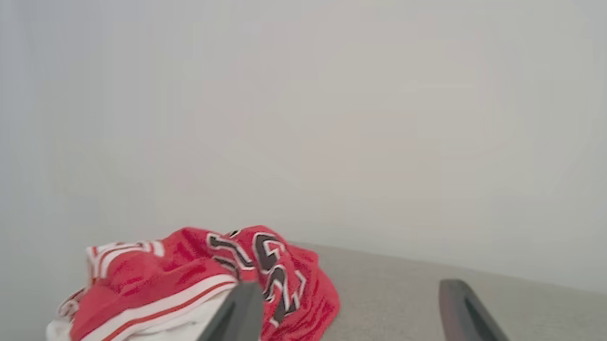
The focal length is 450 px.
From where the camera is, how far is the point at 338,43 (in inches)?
22.83

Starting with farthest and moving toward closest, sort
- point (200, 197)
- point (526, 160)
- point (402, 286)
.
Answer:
point (200, 197)
point (526, 160)
point (402, 286)

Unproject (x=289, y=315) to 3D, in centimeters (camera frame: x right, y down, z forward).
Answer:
(-1.1, 11.5, 34.6)

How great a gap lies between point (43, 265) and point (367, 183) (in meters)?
0.569

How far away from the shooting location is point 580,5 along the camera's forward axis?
494 mm

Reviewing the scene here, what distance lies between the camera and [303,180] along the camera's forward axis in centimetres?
65.1

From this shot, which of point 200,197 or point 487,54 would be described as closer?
point 487,54

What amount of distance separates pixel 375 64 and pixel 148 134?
352mm

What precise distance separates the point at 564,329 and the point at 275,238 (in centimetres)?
26.2

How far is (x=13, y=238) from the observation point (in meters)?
0.732

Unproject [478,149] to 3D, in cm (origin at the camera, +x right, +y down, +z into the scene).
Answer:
(23.0, -2.9, 57.1)

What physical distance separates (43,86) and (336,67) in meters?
0.449

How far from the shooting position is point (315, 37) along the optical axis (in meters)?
0.585

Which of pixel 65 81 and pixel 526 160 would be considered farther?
pixel 65 81

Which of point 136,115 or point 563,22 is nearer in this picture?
point 563,22

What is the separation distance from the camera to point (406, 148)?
0.596 m

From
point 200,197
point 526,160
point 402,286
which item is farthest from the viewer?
point 200,197

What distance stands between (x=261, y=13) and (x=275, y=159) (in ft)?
0.628

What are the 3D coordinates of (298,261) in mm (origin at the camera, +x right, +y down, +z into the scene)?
(-4, 83, 400)

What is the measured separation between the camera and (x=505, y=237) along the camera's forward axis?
0.593m

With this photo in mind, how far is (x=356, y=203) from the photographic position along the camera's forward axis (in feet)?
2.099

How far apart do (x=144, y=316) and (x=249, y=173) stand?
1.255 ft

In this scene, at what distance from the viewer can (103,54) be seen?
67.6 cm
